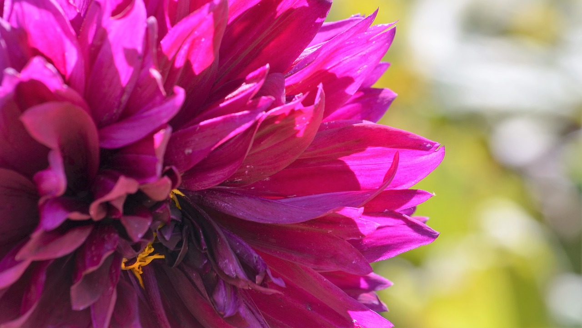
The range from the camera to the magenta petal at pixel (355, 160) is 214 millimeters.
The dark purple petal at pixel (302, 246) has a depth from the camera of 204 millimeters.
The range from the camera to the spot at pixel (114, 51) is 178 millimeters.
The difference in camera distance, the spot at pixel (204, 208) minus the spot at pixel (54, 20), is 29 millimeters.
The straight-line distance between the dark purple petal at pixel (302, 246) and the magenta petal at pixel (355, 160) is 26 millimeters.
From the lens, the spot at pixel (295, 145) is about 197 millimeters away.
